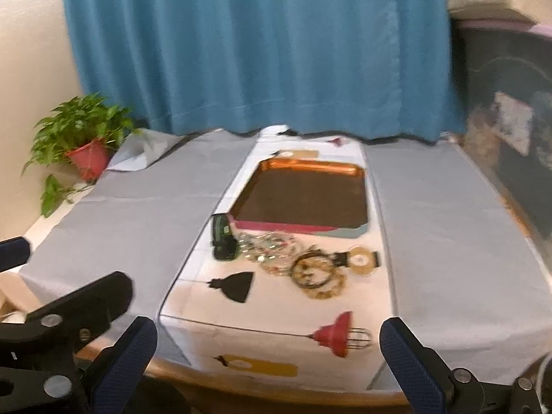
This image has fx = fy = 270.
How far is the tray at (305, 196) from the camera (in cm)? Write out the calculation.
Real span ≈ 25.8 cm
Edge pixels: (241, 191), (366, 202)
Span in pixels = √((366 - 241)² + (202 - 191)²) = 125 px
Distance = focal length · real span / span in pixels = 270 · 25.8 / 125 = 55.7 cm
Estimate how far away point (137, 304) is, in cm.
36.5
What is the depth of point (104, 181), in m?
0.744
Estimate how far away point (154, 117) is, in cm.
78.9
